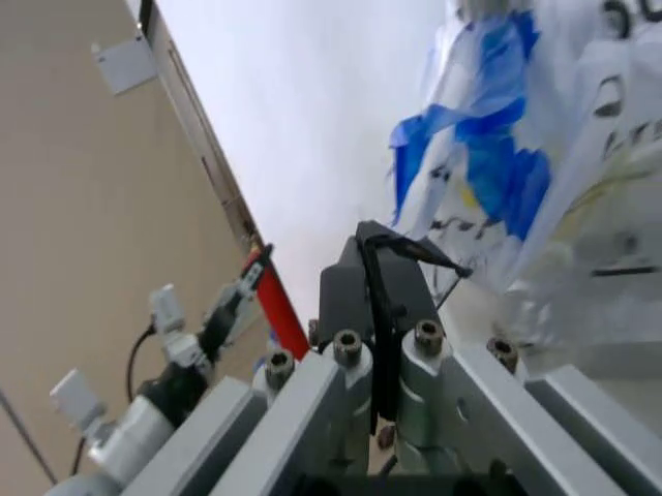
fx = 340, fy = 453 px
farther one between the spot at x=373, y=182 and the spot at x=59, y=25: spot at x=59, y=25
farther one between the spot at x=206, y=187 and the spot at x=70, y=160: spot at x=206, y=187
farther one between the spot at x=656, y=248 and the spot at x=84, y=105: spot at x=84, y=105
